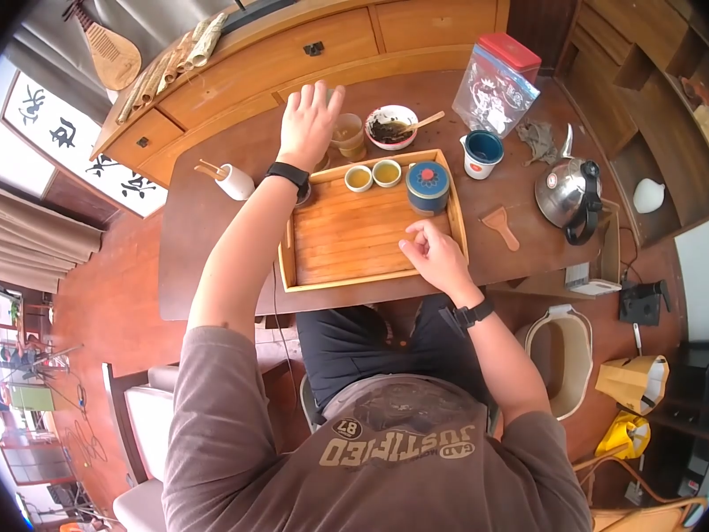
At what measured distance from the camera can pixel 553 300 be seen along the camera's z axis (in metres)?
0.818

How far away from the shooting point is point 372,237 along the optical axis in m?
0.538

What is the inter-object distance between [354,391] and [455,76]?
825 mm

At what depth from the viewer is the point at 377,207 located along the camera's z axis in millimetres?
548

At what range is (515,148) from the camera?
505 millimetres

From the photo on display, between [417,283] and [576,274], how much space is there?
0.673 metres

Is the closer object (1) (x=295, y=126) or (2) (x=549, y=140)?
(1) (x=295, y=126)

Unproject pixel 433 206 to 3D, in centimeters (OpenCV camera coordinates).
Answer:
(13.7, -10.4, 45.3)

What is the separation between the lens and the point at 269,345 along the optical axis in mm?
1250

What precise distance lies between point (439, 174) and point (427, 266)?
157mm

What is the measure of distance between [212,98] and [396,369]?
3.089 feet

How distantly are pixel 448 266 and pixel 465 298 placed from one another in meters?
0.058

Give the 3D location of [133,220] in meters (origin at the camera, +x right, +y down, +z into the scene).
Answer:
(-2.041, -0.418, 1.876)

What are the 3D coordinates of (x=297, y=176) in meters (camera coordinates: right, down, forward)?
(-0.080, -0.124, 0.360)

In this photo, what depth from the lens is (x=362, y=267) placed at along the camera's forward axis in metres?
0.531

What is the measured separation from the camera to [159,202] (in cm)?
168.6

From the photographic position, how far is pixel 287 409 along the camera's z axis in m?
1.136

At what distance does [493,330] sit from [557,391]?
0.932 metres

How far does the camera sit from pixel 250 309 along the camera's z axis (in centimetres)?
29.4
